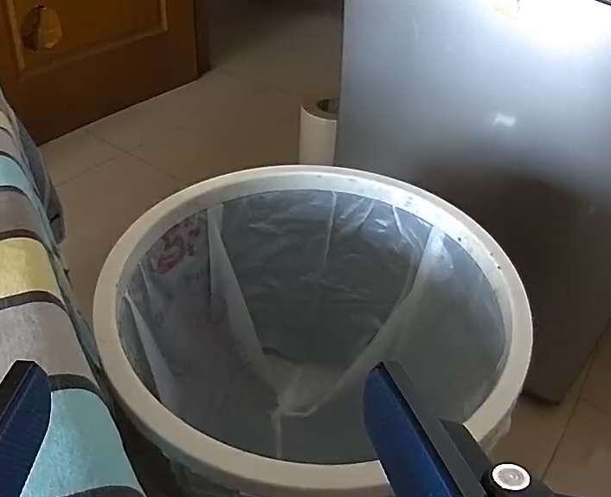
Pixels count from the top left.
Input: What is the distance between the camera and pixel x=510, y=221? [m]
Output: 0.654 m or so.
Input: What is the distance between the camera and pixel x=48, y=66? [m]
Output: 1.240 m or so.
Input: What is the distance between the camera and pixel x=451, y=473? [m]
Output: 0.080 m or so.
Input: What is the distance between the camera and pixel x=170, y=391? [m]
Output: 0.327 m or so.
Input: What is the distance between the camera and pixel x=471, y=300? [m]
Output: 0.326 m or so.
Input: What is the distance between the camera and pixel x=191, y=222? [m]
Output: 0.349 m or so.
